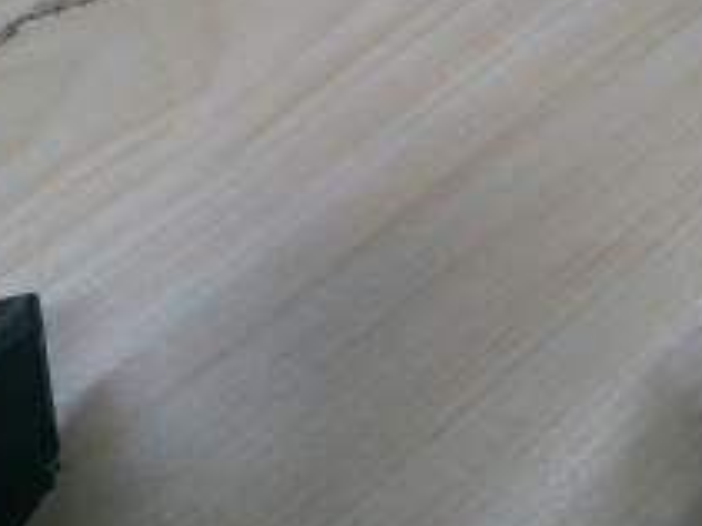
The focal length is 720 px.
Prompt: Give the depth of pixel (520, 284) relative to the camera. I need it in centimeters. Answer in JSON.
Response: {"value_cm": 11.7}

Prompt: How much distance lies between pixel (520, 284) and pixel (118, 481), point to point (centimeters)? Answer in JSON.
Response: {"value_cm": 6.8}

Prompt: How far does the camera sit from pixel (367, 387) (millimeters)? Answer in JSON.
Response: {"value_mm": 109}

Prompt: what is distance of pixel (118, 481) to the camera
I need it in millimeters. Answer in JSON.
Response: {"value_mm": 103}

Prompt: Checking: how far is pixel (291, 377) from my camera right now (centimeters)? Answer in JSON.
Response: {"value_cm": 11.0}

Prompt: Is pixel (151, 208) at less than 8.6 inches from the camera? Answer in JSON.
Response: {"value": true}

